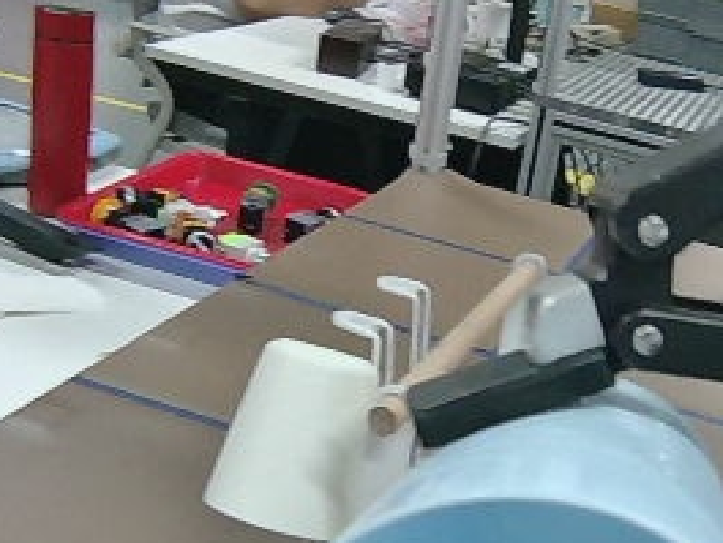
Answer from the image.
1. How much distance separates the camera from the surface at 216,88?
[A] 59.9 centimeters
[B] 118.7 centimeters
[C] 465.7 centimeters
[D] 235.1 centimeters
[D]
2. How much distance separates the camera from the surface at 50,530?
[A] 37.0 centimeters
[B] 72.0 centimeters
[B]
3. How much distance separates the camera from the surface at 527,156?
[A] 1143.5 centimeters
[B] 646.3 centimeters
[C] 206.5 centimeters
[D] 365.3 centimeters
[C]
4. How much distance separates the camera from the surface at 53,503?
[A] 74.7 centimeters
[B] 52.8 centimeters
[A]
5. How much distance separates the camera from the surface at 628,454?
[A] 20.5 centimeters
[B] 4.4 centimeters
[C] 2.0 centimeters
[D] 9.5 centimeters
[A]
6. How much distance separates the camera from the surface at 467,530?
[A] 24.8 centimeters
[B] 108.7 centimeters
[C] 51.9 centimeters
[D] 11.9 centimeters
[A]
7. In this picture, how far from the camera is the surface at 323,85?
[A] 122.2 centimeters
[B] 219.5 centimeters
[B]
